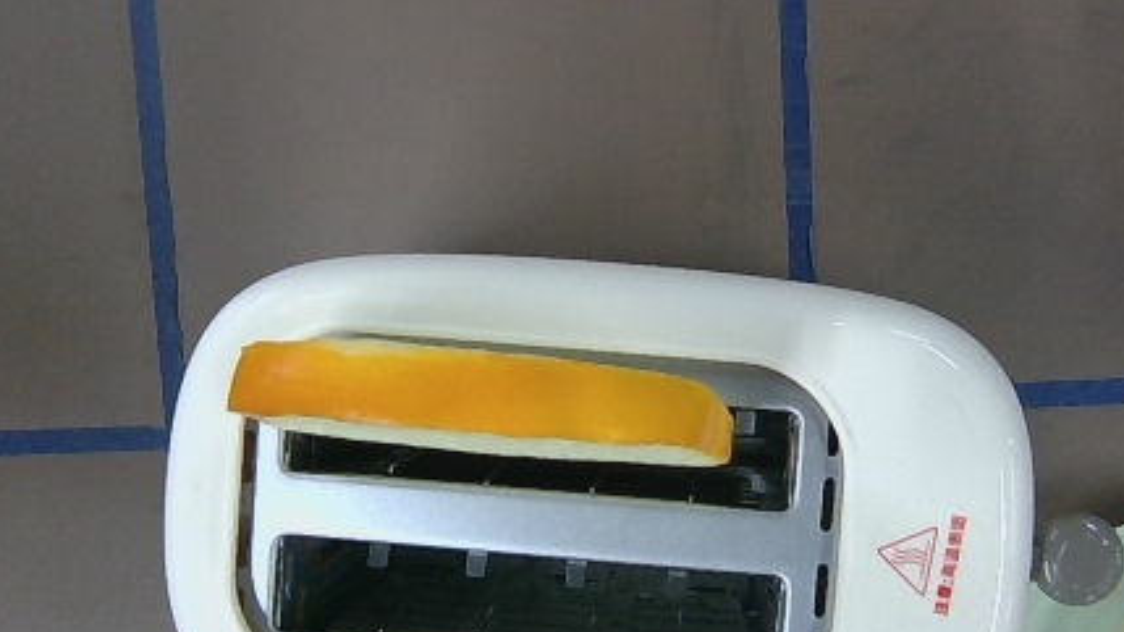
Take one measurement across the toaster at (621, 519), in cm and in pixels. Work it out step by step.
Physical span ≈ 21.9 cm
Opposite edges: (168, 482), (1030, 554)
Apparent span = √((1030 - 168)² + (554 - 482)²) = 865 px
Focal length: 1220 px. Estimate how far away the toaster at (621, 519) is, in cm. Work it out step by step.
Distance = focal length × physical span / apparent span = 1220 × 21.9 / 865 = 30.9 cm
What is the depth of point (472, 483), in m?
0.320
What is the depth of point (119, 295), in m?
0.474
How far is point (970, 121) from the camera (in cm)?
45.2
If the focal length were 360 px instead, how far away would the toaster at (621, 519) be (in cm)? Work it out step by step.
Distance = focal length × physical span / apparent span = 360 × 21.9 / 865 = 9.1 cm
